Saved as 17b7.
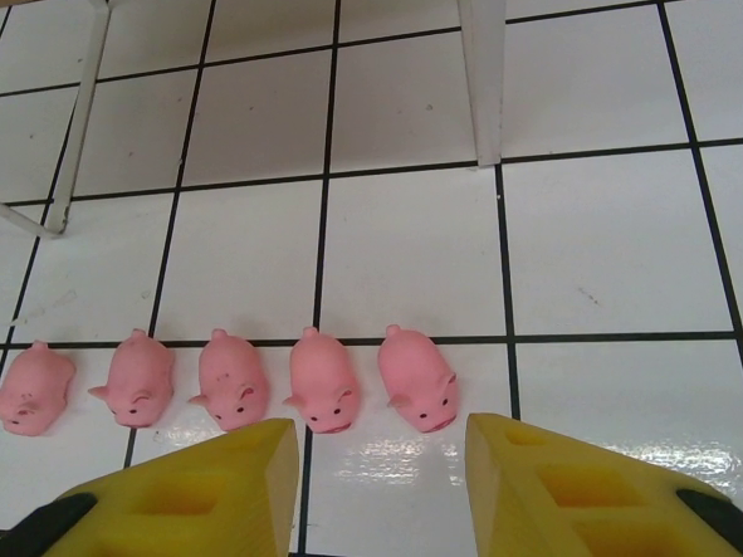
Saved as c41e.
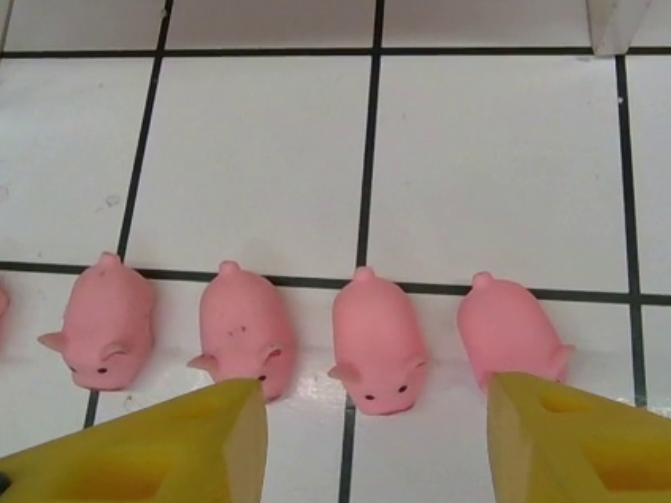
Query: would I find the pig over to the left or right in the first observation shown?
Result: left
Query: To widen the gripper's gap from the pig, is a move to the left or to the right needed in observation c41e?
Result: right
